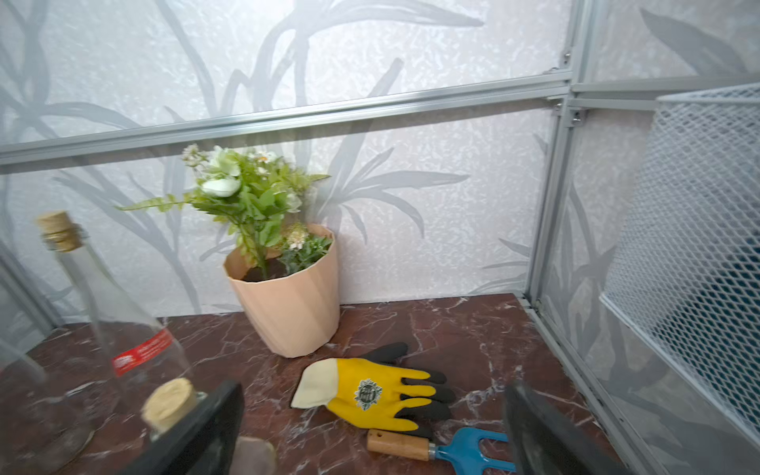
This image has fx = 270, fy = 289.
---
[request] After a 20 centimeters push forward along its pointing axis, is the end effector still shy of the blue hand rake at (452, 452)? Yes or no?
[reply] No.
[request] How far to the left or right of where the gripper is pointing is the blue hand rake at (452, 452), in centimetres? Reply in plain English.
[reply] The side-to-side move that centers the gripper on the blue hand rake at (452, 452) is 10 centimeters right.
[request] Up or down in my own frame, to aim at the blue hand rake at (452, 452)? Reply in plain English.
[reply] Seen from the hand camera, aiming at the blue hand rake at (452, 452) calls for a shift down.
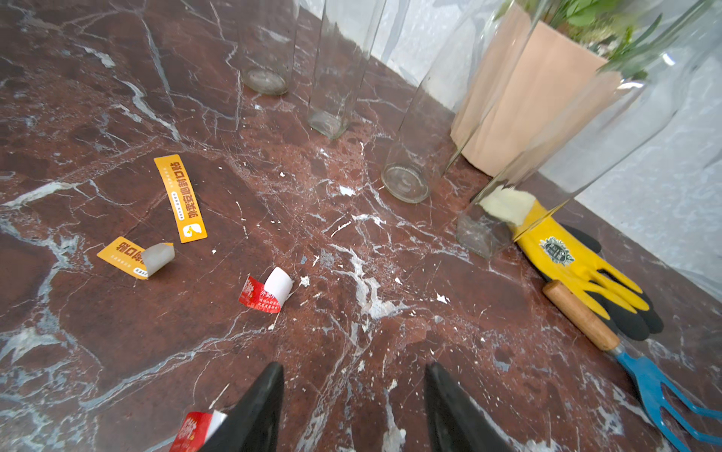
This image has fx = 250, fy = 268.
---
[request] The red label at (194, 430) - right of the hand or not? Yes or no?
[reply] No.
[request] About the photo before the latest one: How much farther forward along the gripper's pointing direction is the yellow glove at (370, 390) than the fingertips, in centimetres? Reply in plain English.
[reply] The approach-axis offset between the TCP and the yellow glove at (370, 390) is 21 centimeters.
